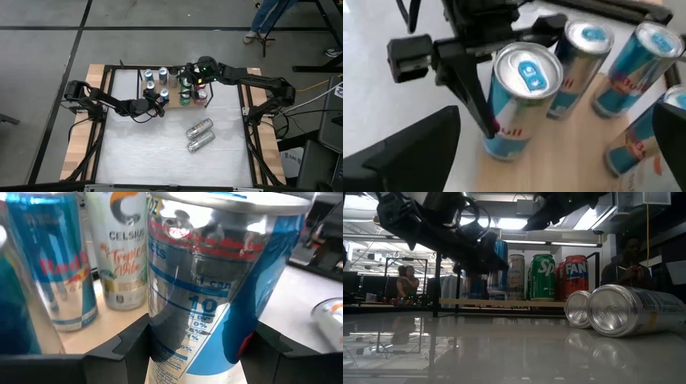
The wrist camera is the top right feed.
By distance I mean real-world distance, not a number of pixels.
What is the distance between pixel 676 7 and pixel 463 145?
2.453 m

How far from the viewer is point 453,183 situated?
0.337m

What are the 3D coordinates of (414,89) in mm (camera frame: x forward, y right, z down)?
(405, -149, -10)

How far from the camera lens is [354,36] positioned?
0.447 metres

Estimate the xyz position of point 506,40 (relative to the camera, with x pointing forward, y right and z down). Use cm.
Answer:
(25.7, -0.7, -5.5)

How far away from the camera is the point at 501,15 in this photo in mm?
252

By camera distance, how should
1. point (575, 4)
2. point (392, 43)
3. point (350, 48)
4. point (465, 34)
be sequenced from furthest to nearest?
point (575, 4) → point (350, 48) → point (465, 34) → point (392, 43)

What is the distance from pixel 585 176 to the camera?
315mm

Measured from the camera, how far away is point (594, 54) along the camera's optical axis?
0.254 metres

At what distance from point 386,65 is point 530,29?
262 millimetres

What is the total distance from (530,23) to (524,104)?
352 millimetres

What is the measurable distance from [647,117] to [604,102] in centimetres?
9.5

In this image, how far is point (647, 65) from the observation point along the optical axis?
268mm

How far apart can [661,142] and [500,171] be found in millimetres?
229

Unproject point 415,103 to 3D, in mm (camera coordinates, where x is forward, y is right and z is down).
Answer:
(393, -143, 10)

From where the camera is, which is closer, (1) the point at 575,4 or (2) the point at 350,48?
(2) the point at 350,48

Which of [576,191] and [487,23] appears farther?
[576,191]

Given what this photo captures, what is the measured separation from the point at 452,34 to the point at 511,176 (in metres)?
0.294

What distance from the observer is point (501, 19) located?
0.253 meters

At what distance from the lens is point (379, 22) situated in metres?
0.474

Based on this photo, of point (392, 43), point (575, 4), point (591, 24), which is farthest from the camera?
point (575, 4)

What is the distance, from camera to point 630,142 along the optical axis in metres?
0.269

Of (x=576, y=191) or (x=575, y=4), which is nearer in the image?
(x=576, y=191)
